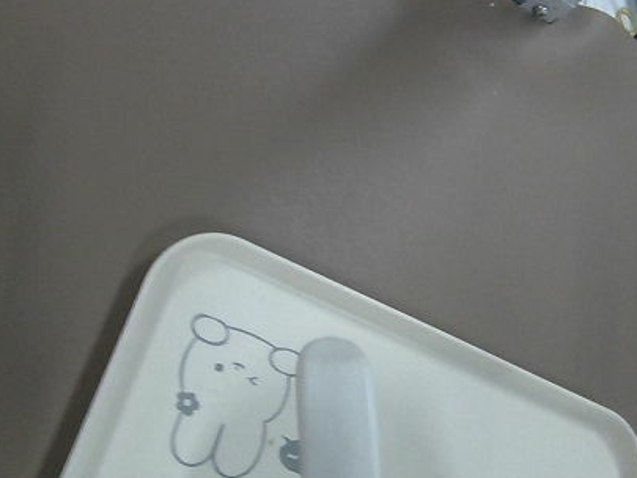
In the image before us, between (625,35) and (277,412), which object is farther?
(625,35)

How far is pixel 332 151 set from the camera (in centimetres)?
38.5

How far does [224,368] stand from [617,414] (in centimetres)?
24.9

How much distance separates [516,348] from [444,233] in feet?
0.251

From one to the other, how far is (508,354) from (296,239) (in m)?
0.141

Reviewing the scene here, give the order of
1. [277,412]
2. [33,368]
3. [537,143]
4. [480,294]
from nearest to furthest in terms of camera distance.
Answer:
[33,368]
[277,412]
[480,294]
[537,143]

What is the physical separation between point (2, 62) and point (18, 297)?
0.104 meters

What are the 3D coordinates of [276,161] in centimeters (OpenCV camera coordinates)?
(-2.1, -3.9, 36.8)

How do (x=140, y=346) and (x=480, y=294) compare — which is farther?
(x=480, y=294)

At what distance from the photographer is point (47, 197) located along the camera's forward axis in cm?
31.0

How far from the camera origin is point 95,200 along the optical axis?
0.320 metres

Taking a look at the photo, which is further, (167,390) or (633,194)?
(633,194)

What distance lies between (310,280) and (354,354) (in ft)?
0.628

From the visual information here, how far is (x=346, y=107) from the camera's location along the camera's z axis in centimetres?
39.6

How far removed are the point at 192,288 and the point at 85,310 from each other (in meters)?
0.048

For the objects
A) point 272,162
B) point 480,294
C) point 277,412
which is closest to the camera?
point 277,412

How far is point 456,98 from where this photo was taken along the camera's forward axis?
0.436m

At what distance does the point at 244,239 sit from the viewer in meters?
0.350

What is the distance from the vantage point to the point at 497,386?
0.401 m

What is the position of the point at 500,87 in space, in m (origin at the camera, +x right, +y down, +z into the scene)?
(0.113, -0.094, 0.455)

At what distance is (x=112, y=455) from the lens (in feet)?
0.980

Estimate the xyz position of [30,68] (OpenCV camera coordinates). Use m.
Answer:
(-0.128, -0.076, 0.318)

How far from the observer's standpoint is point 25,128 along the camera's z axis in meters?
0.312
